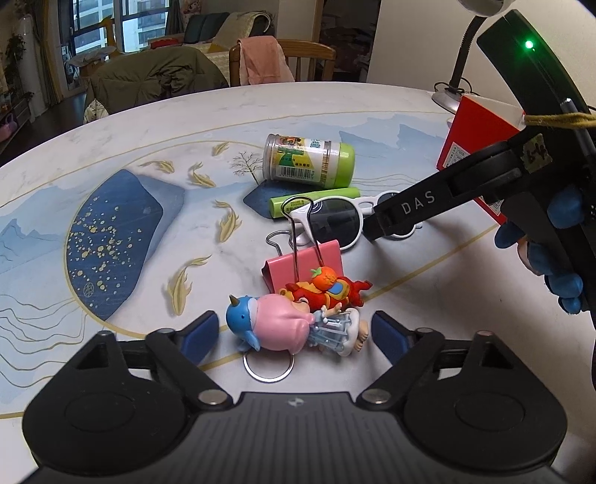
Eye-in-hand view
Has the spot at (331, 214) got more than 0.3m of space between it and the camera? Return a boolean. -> False
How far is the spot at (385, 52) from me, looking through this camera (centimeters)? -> In this image, the depth of the spot at (385, 52) is roughly 91.9cm.
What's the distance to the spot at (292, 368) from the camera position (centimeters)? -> The spot at (292, 368) has a depth from the camera of 15.0cm.
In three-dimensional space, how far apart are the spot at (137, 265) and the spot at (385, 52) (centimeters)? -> Going straight from the spot at (137, 265) to the spot at (385, 52) covers 122.0cm.
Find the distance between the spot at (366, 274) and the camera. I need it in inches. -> From where the picture was taken, the spot at (366, 274) is about 7.9in away.
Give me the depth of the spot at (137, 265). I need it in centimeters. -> The spot at (137, 265) is at a depth of 18.8cm.
